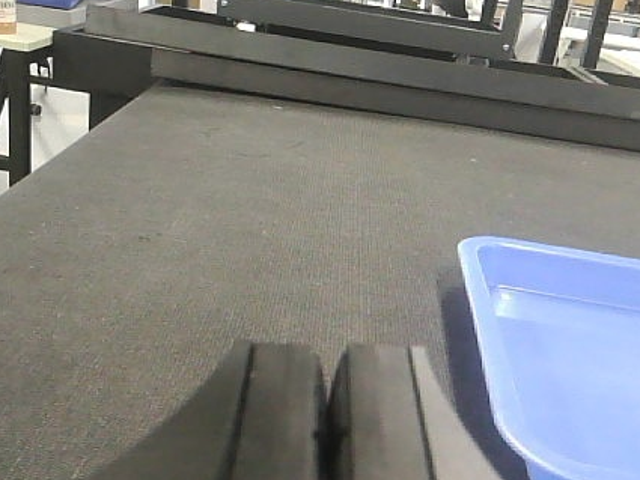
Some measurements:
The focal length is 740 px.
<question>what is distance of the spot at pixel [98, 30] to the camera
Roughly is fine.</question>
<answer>39 inches</answer>
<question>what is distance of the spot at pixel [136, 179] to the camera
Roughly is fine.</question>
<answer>26 inches</answer>
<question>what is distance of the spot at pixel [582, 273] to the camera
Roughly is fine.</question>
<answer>21 inches</answer>
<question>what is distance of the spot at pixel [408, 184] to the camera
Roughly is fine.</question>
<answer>30 inches</answer>
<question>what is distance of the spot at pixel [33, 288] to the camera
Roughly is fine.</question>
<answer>18 inches</answer>
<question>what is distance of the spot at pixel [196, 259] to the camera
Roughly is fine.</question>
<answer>21 inches</answer>
